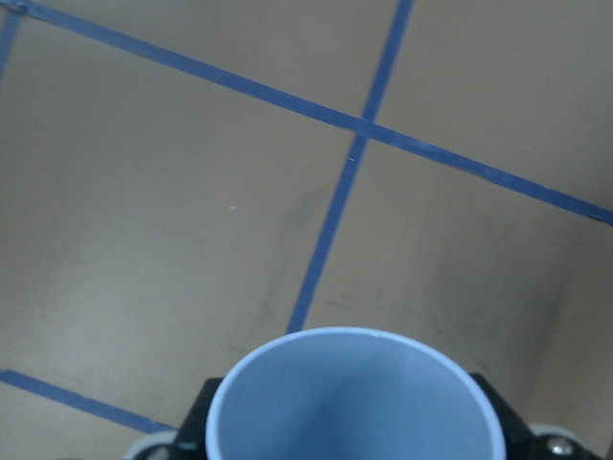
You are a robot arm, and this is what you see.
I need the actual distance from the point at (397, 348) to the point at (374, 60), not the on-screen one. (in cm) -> 22.0 cm or so.
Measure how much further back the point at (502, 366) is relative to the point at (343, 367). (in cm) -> 15.8 cm.
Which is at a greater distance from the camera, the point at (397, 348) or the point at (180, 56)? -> The point at (180, 56) is further away.
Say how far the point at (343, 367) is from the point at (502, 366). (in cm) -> 20.5 cm
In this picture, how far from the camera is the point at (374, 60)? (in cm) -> I'd estimate 29.9 cm.
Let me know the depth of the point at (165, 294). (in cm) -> Approximately 30.1 cm.
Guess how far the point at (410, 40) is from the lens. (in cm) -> Roughly 29.9 cm from the viewpoint.
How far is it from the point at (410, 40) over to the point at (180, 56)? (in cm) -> The distance is about 15.5 cm.
